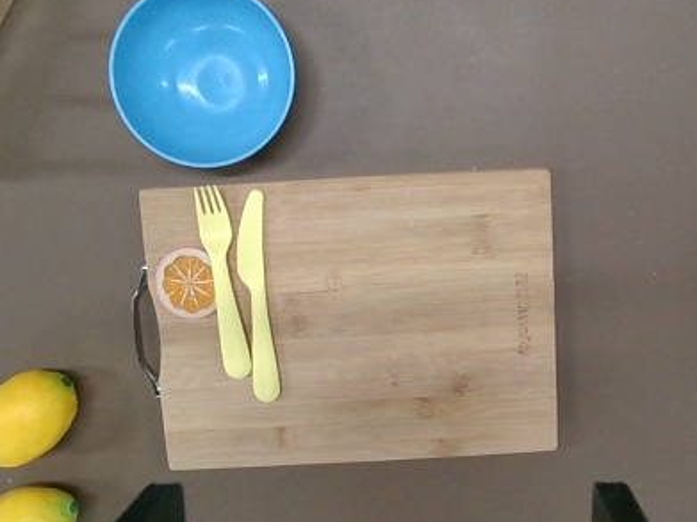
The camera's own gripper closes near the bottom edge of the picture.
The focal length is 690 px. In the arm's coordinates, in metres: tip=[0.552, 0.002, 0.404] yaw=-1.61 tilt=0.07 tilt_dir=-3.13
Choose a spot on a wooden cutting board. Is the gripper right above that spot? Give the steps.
Wooden cutting board: at (410, 282)
Going straight down, the gripper lands at: (419, 236)
Gap right in the picture ~ -0.007 m
Gap up in the picture ~ -0.037 m
Picture right, in the arm's axes = (cos(yaw), sin(yaw)) = (cos(-1.61), sin(-1.61)) = (-0.039, -0.999)
Picture up, in the arm's axes = (-sin(yaw), cos(yaw)) = (0.999, -0.039)
Move = gap right * picture right + gap up * picture up = -0.007 * (-0.039, -0.999) + (-0.037) * (0.999, -0.039) = (-0.037, 0.008) m
Goal = tip + move = (0.552, 0.002) + (-0.037, 0.008) = (0.515, 0.010) m
Distance to move = sqrt((-0.037)**2 + 0.008**2) = 0.038 m
Lined up (within 0.02 m)? 0.038 >= 0.02, so no
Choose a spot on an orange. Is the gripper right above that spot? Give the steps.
Orange: at (184, 275)
Going straight down, the gripper lands at: (419, 236)
Gap right in the picture ~ -0.189 m
Gap up in the picture ~ -0.027 m
Picture right, in the arm's axes = (cos(yaw), sin(yaw)) = (cos(-1.61), sin(-1.61)) = (-0.039, -0.999)
Picture up, in the arm's axes = (-sin(yaw), cos(yaw)) = (0.999, -0.039)
Move = gap right * picture right + gap up * picture up = -0.189 * (-0.039, -0.999) + (-0.027) * (0.999, -0.039) = (-0.020, 0.190) m
Goal = tip + move = (0.552, 0.002) + (-0.020, 0.190) = (0.532, 0.192) m
Distance to move = sqrt((-0.020)**2 + 0.190**2) = 0.191 m
Lined up (within 0.02 m)? 0.191 >= 0.02, so no
